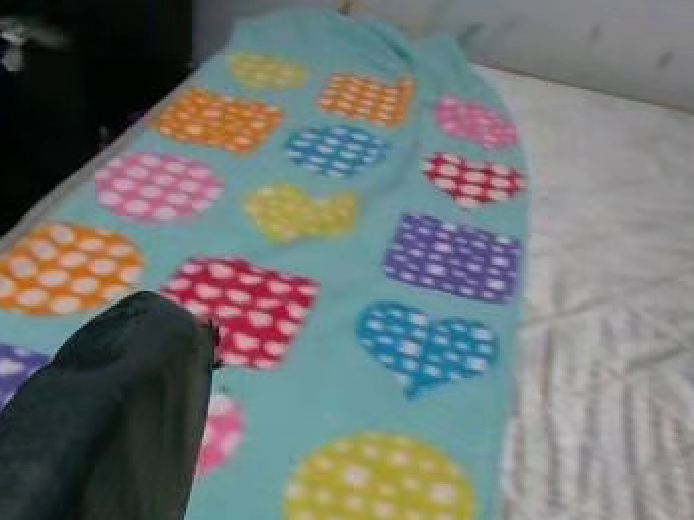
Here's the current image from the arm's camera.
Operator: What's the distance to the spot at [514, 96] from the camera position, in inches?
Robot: 47.5 inches
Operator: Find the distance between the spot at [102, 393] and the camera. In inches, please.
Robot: 2.9 inches
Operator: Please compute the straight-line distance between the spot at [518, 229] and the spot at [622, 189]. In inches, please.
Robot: 7.8 inches
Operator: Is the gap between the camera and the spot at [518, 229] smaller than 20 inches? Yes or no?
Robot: no
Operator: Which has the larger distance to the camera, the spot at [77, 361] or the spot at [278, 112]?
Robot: the spot at [278, 112]
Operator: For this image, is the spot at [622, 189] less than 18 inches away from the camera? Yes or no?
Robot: no
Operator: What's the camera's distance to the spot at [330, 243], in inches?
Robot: 32.3 inches
